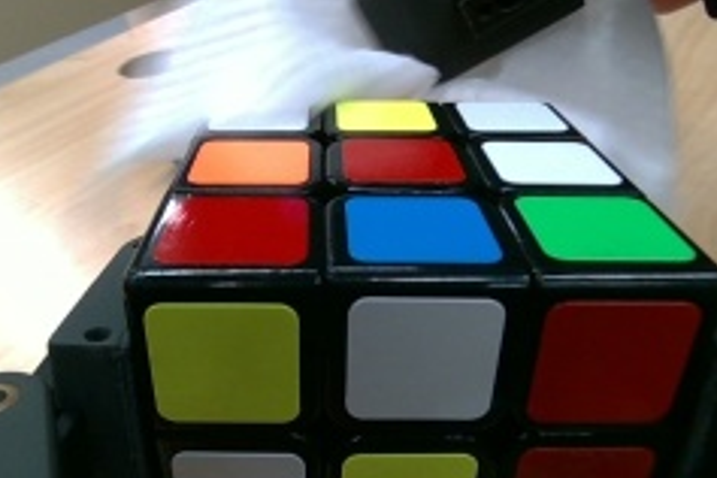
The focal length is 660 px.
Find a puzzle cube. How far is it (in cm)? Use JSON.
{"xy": [419, 355], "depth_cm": 6.8}
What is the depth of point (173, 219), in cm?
7.3
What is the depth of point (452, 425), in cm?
7.1
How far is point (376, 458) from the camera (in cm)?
7.4
